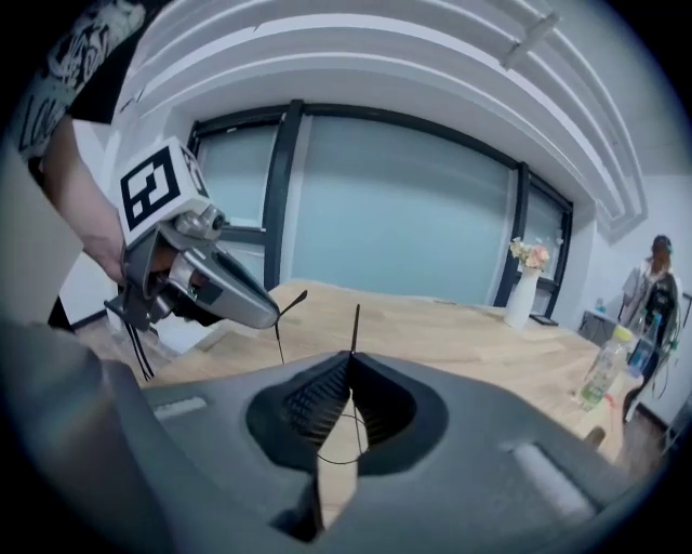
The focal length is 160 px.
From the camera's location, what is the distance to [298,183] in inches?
35.98

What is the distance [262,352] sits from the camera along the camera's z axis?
0.213 meters

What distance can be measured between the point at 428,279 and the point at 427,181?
2.074ft

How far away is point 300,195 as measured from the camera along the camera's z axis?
93.6 centimetres

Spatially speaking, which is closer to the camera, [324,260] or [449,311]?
[449,311]

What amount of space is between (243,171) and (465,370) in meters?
1.418

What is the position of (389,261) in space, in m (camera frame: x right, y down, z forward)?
(0.266, -0.079, 1.021)

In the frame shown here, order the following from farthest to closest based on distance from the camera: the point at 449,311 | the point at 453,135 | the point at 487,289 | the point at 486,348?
the point at 487,289
the point at 453,135
the point at 449,311
the point at 486,348

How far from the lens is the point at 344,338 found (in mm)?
284

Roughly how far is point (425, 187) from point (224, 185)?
1.353 meters

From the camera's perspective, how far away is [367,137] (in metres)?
0.814

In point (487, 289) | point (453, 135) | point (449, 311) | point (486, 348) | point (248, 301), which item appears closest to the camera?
point (248, 301)

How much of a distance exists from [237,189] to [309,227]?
59.8 cm

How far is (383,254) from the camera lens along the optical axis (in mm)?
1012

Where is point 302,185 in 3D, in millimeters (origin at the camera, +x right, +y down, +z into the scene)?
(-281, -542, 918)

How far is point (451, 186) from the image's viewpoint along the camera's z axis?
0.861 meters

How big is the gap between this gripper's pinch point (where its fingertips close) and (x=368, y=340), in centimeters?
19.8

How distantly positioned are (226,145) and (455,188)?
5.238 feet

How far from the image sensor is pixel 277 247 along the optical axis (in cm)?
96.7

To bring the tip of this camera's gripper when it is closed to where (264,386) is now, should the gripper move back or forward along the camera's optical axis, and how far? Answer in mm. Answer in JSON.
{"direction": "back", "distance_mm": 51}

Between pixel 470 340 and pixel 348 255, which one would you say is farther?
pixel 348 255

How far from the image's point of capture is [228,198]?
37.23 inches

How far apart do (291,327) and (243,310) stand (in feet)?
0.524

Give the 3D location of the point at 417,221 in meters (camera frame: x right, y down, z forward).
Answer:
(0.430, -0.323, 0.940)

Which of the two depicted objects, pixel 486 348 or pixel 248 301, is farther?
pixel 486 348

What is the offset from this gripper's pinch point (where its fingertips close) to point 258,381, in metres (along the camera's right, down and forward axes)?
(-0.032, -0.006, -0.048)

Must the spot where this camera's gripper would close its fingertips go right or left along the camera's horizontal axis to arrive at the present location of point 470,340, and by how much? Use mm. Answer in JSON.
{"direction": "right", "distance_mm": 297}
